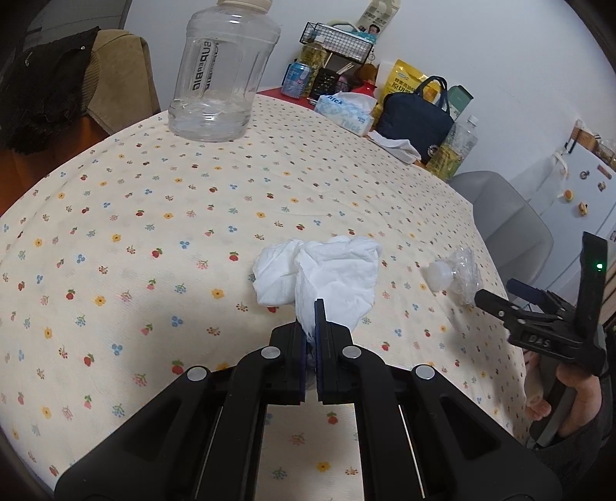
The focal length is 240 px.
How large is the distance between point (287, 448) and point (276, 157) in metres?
0.299

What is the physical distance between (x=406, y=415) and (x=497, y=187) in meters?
0.906

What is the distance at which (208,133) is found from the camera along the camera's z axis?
256 millimetres

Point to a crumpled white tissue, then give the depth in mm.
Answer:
(327, 270), 136 mm

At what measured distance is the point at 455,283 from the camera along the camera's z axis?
22.1cm

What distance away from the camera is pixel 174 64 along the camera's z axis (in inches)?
30.81

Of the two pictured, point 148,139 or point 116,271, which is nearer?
point 116,271

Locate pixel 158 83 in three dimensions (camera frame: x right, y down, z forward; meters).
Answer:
(-0.800, -0.873, 0.850)

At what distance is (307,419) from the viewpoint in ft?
0.350

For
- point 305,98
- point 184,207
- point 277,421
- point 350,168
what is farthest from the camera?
point 305,98

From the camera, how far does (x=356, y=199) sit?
0.955 feet

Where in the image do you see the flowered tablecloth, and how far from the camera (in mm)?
(154, 216), 158 mm

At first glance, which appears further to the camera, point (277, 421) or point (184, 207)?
point (184, 207)

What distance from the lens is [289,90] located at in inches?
22.81

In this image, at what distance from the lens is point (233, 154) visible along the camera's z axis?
0.260 metres

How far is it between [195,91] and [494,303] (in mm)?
393

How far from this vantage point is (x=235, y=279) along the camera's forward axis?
0.153 metres

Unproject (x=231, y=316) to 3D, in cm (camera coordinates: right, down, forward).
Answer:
(-4.6, 4.2, 13.5)

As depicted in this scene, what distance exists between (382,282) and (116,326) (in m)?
0.210

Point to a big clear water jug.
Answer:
(221, 73)
